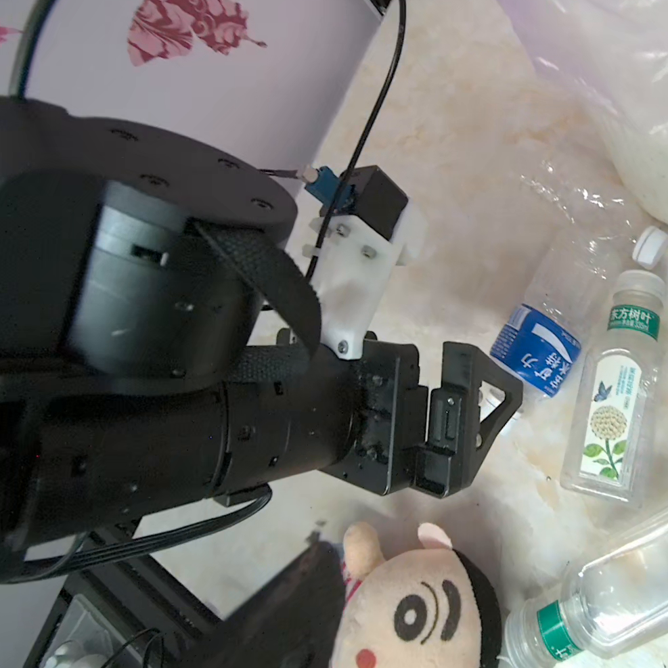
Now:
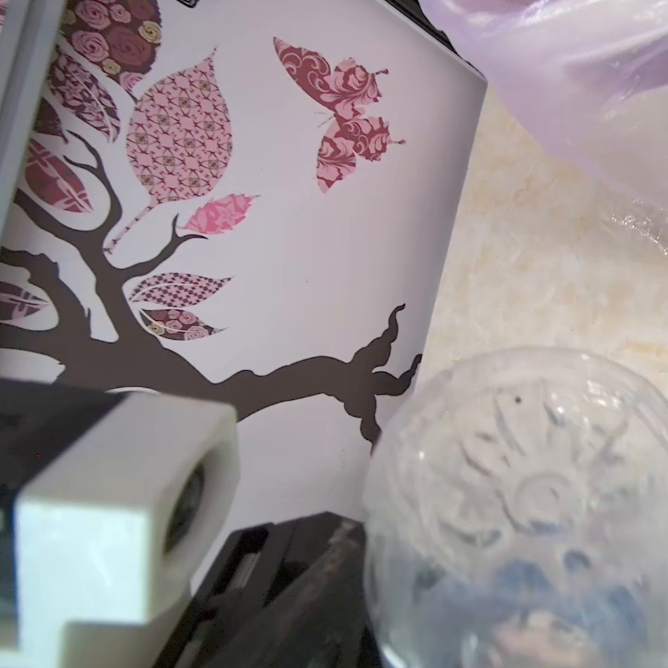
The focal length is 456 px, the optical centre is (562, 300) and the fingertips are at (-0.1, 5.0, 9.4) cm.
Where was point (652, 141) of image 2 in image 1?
[656, 28]
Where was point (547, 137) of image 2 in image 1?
[529, 1]
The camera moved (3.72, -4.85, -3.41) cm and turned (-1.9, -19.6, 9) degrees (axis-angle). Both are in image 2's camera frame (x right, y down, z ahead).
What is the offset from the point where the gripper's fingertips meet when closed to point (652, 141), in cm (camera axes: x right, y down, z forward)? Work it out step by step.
In image 1: (656, 28)
Lens distortion: small
With the camera's turn undone = (656, 28) rotated by (1.9, 19.6, -9) degrees = (787, -56)
Disparity in y = -56 - 141 = -197 px
Pixels from centre = -56 - 300 = -356 px
Depth = (focal length * move down - pixels from centre * move ahead) / disparity = (456 * (-4.85) - (-356) * (-3.41)) / (-197) = (-2211.6 - 1213.96) / (-197) = -3425.56 / (-197) = 17.4 cm
Right of the camera ≈ 3.4 cm
Down from the camera ≈ -5.7 cm
From the fingertips = (right, down, depth) - fingertips = (3.4, -5.7, 17.4) - (-0.1, 5.0, 9.4) = (3.5, -10.7, 8.0) cm
Would closing now pinch that exact spot? no
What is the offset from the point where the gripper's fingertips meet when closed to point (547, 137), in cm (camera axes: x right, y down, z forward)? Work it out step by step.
In image 1: (529, 1)
Lens distortion: small
With the camera's turn undone = (529, 1) rotated by (1.9, 19.6, -9) degrees = (638, -30)
Disparity in y = -30 - 137 = -167 px
Pixels from centre = -30 - 300 = -330 px
Depth = (focal length * move down - pixels from centre * move ahead) / disparity = (456 * (-4.85) - (-330) * (-3.41)) / (-167) = (-2211.6 - 1125.3) / (-167) = -3336.9 / (-167) = 20.0 cm
Right of the camera ≈ -0.6 cm
Down from the camera ≈ -6.7 cm
From the fingertips = (right, down, depth) - fingertips = (-0.6, -6.7, 20.0) - (-0.1, 5.0, 9.4) = (-0.5, -11.7, 10.6) cm
Would closing now pinch that exact spot? no
